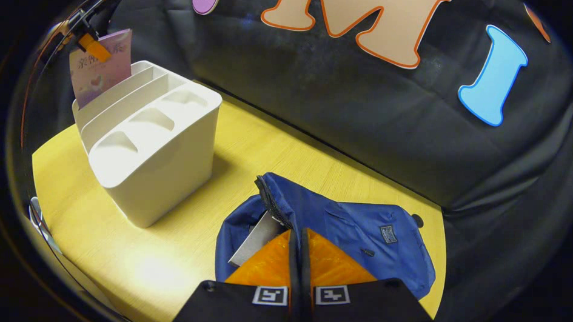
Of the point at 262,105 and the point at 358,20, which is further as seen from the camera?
the point at 262,105

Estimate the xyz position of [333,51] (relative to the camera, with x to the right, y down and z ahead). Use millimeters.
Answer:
(97, -263, 346)

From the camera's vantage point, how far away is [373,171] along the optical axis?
56.6 cm

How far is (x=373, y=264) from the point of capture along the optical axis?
11.23 inches

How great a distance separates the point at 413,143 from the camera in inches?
16.32

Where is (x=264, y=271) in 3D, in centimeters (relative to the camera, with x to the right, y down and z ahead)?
(-1.3, 6.8, 9.0)

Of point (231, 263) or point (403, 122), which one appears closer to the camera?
point (231, 263)

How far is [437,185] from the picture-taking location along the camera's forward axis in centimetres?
46.3

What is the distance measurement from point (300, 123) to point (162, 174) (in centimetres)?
39.6

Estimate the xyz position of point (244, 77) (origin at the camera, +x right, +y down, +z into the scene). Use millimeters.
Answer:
(-124, -263, 496)

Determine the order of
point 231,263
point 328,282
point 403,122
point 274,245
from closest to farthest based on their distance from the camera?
point 328,282 → point 274,245 → point 231,263 → point 403,122

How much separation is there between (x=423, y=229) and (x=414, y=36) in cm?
57.7

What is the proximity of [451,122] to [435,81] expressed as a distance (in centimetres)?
12.0

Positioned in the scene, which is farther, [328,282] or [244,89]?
[244,89]

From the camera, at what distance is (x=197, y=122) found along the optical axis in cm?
24.8

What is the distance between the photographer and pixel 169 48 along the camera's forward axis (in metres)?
0.485

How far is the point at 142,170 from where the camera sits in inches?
7.60

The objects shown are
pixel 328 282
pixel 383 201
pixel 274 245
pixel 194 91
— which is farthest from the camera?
pixel 383 201

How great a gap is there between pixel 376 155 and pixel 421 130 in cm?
15.4

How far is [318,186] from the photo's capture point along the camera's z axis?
1.550ft

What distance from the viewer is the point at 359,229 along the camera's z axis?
346 millimetres

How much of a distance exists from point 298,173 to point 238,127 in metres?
0.232

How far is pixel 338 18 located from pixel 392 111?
265mm
